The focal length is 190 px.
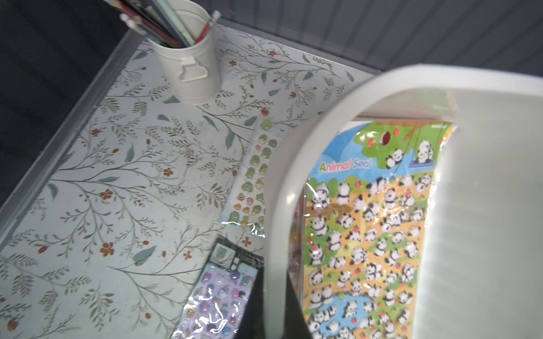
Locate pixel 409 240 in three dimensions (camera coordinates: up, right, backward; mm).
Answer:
(-48, 98, -135)

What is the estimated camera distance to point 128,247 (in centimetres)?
27.1

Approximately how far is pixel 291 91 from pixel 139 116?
0.289m

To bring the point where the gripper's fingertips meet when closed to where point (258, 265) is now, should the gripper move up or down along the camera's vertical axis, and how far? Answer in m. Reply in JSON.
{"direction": "down", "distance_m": 0.085}

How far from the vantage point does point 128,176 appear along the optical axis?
30.2 centimetres

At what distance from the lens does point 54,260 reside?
0.256m

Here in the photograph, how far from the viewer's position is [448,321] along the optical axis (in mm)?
137

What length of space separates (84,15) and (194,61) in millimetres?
276

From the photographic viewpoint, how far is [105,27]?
0.392 m

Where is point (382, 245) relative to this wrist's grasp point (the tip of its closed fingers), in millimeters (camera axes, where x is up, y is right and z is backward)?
(2, 76, -35)

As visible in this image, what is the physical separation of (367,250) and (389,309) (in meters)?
0.055

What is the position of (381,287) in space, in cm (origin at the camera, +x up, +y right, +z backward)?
(-8.0, 7.9, -13.6)

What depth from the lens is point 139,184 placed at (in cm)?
30.0

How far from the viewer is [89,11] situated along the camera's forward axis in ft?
1.168

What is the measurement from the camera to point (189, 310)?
0.255m

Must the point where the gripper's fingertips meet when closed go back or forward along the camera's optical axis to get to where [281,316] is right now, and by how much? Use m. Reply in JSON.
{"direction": "back", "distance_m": 0.033}

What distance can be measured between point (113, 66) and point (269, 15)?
0.345 meters

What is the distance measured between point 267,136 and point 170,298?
27.5cm

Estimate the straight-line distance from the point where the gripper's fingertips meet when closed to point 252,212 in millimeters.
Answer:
215

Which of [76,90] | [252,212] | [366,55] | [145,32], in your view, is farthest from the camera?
[366,55]

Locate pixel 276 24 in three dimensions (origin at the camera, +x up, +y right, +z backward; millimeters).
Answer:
(318, 13, -447)

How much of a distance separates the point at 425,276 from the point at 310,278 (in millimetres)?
99

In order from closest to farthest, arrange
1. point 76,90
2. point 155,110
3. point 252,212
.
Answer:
point 252,212 < point 155,110 < point 76,90

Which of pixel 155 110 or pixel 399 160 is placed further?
pixel 155 110

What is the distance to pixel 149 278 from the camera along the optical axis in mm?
263

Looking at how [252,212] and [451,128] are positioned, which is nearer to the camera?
[451,128]

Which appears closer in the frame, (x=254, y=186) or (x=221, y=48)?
(x=254, y=186)
